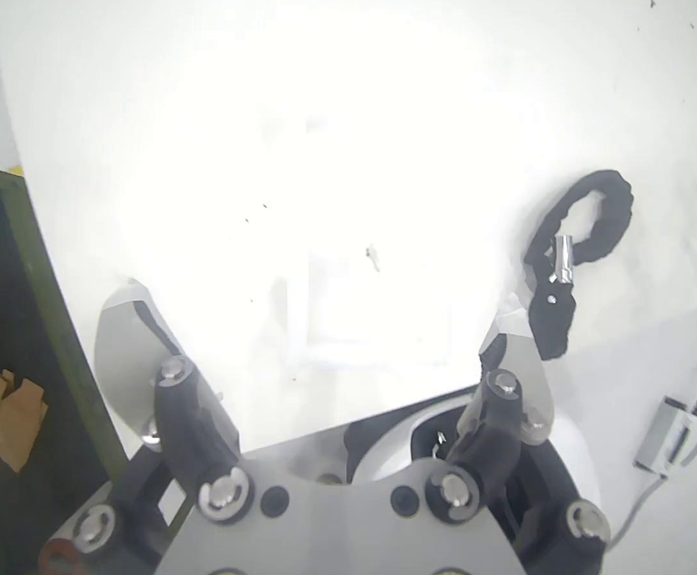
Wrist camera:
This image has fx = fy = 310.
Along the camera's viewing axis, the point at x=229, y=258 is 31.6 cm out.
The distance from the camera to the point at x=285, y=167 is 31.0 cm.
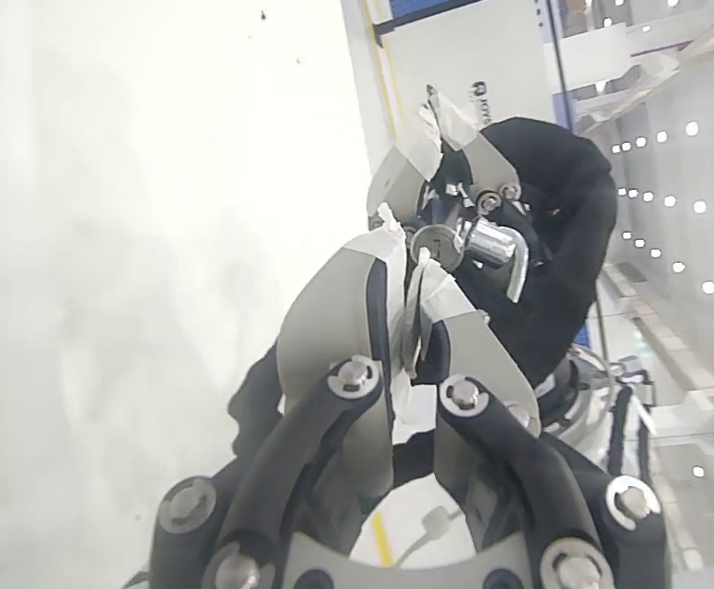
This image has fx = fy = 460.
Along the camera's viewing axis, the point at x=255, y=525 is 6.9 cm out.
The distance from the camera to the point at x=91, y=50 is 28.5 cm.
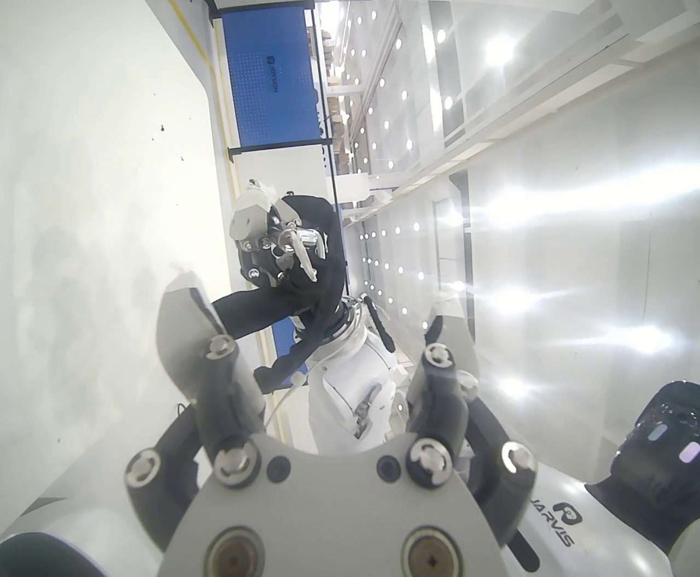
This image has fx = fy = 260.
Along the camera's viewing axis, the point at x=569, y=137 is 293.2 cm out.
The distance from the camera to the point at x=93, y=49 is 26.9 cm.
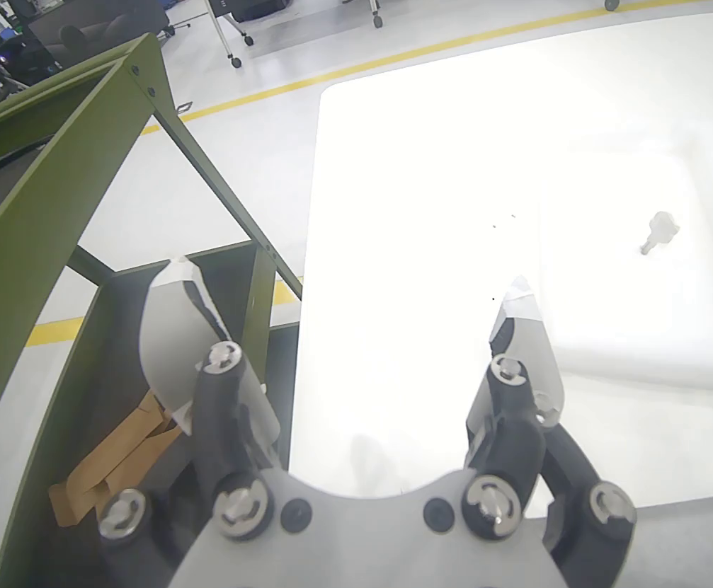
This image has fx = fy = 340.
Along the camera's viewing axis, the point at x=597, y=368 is 24.9 cm out.
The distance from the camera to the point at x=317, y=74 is 203.9 cm.
